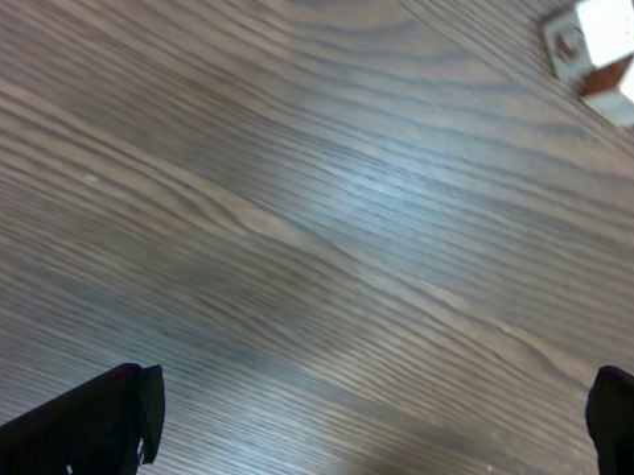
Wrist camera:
fingers to the cube located at (x=632, y=90) how far
I need it in inches. 8.4
